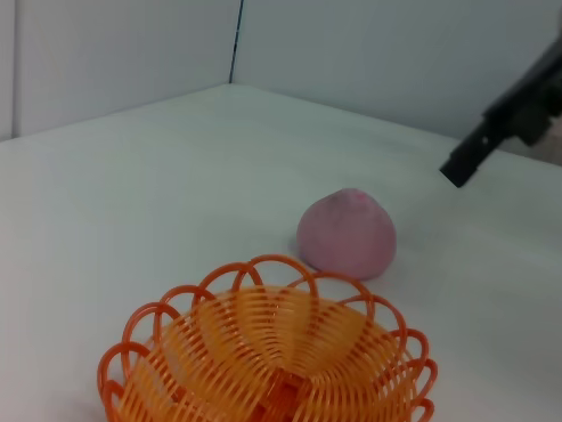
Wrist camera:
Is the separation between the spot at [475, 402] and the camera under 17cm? No.
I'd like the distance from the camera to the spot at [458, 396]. 34.2cm.
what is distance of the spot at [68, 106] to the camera 61.5cm.
